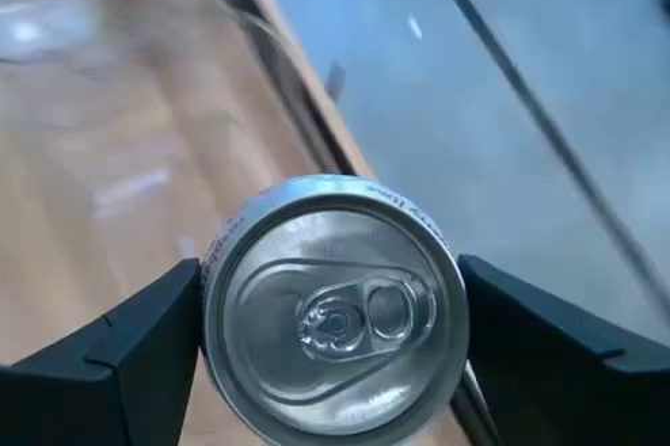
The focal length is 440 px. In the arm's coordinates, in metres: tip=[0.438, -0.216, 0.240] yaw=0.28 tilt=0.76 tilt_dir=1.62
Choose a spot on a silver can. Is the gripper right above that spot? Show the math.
Silver can: at (334, 302)
Where the gripper would land: (331, 277)
Offset right in the picture ≈ -0.006 m
Offset up in the picture ≈ -0.009 m
Picture right, in the arm's axes = (cos(yaw), sin(yaw)) = (cos(0.28), sin(0.28)) = (0.961, 0.276)
Picture up, in the arm's axes = (-sin(yaw), cos(yaw)) = (-0.276, 0.961)
Move = offset right · picture right + offset up · picture up = -0.006 · (0.961, 0.276) + (-0.009) · (-0.276, 0.961) = (-0.003, -0.010) m
Target = tip + move = (0.438, -0.216) + (-0.003, -0.010) = (0.435, -0.226) m
Distance to move = √((-0.003)² + (-0.010)²) = 0.010 m
Lined up (within 0.02 m)? 0.010 < 0.02, so yes
